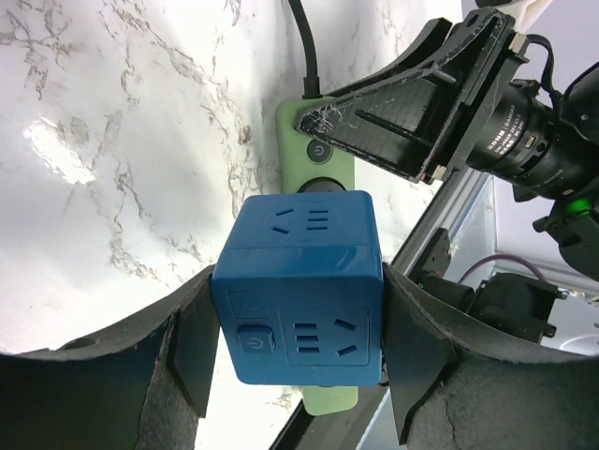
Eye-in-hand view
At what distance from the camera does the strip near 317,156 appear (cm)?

23

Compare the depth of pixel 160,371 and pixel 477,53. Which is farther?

pixel 477,53

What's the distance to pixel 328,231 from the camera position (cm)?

14

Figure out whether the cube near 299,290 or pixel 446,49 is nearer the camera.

cube near 299,290

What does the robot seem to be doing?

It seems to be holding a cube-shaped power socket over a long strip on the table, perhaps to plug it in.

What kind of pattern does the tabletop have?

It has a marble pattern with grey veins on a white background.

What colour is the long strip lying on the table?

Light green

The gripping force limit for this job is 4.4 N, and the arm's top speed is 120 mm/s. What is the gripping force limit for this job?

The gripping force limit is 4.4 N.

